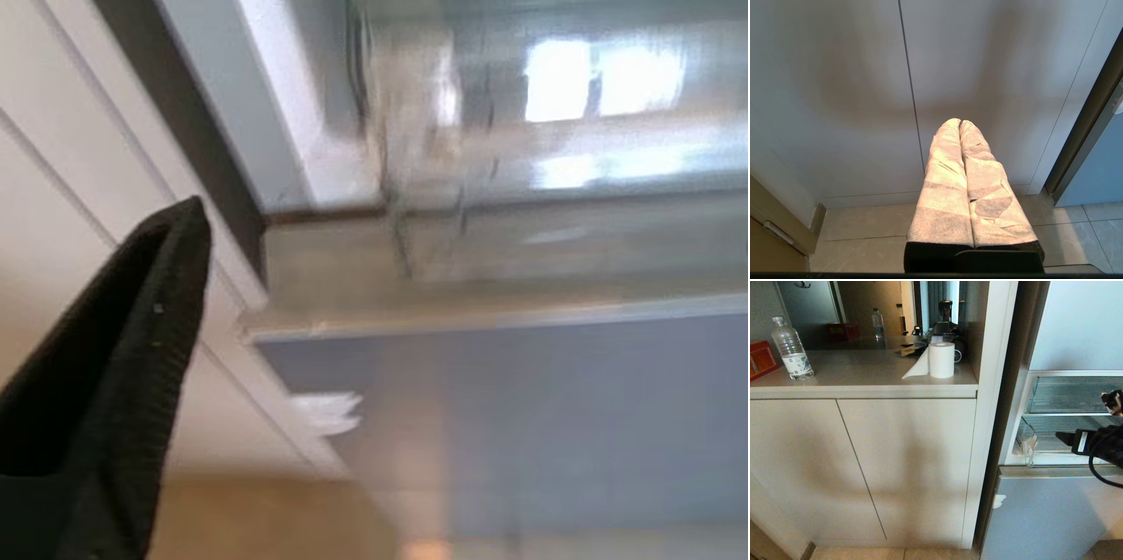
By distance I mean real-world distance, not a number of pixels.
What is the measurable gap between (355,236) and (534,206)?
93 millimetres

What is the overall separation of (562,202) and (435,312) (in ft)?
0.285

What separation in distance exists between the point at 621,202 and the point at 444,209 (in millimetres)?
90

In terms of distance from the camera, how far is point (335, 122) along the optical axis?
395 mm

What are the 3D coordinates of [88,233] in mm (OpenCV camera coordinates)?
(-162, -28, 496)

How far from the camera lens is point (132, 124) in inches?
16.25

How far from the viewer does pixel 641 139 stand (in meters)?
0.404

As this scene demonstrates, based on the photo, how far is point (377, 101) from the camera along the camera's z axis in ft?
1.275

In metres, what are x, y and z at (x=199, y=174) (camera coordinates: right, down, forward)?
(-0.089, -0.055, 0.441)

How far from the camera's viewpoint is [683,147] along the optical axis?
0.406 metres

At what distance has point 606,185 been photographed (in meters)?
0.425

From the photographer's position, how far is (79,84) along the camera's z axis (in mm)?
381

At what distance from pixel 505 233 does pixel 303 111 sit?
120 mm

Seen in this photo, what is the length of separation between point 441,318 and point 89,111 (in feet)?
0.630

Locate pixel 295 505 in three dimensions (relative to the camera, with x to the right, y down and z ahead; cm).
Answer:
(-10.2, 29.6, 115.6)

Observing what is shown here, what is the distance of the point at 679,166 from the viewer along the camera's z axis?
0.414 metres

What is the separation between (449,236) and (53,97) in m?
0.196

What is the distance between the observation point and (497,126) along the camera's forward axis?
40.1 centimetres
